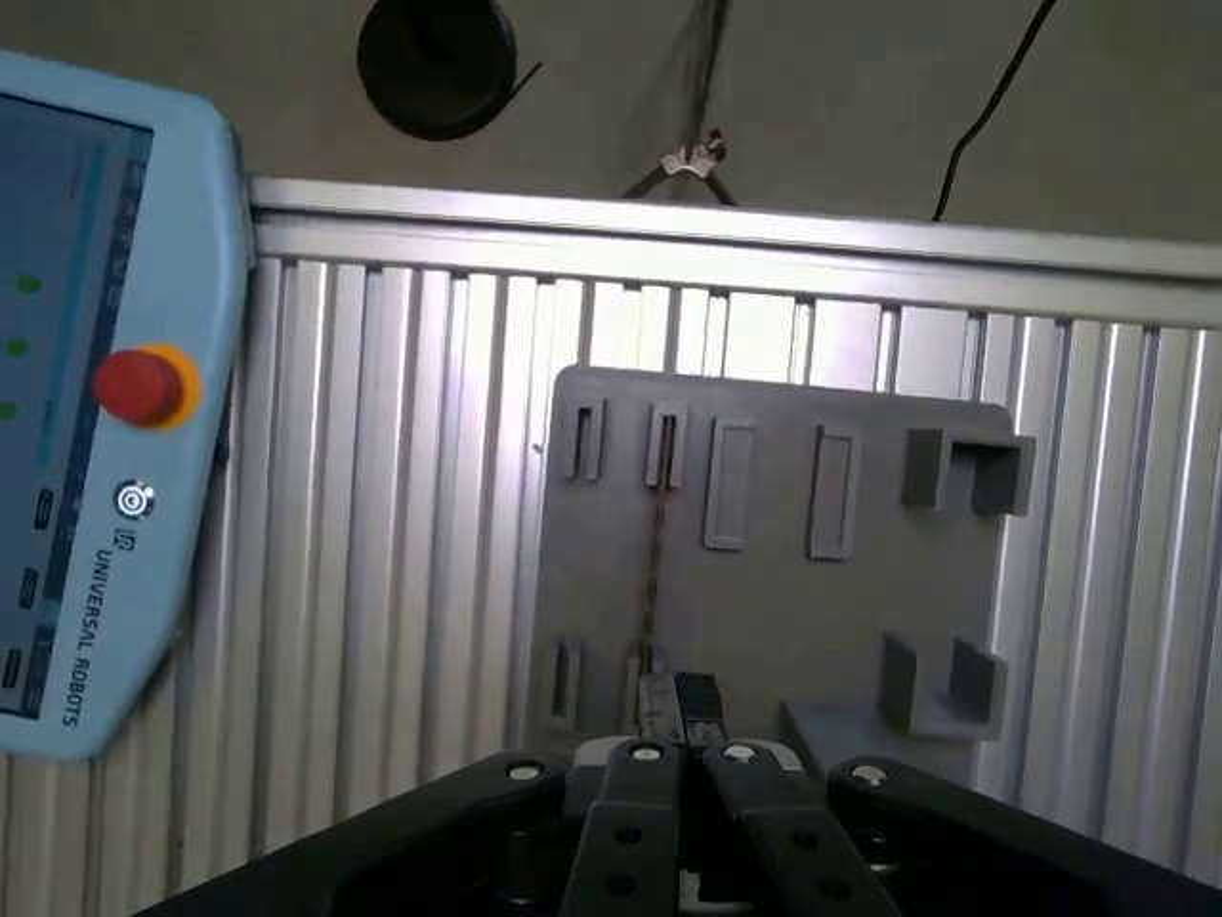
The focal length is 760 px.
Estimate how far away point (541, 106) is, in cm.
113.4
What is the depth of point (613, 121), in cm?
113.0
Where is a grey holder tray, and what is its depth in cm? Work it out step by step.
Pixel: (833, 516)
Edges: (541, 556), (990, 595)
Span in the image = √((990 - 541)² + (595 - 556)²) = 451 px
True span ≈ 20.6 cm
Depth = focal length × true span / span in the image = 760 × 20.6 / 451 = 34.7 cm
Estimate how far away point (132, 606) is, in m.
0.321
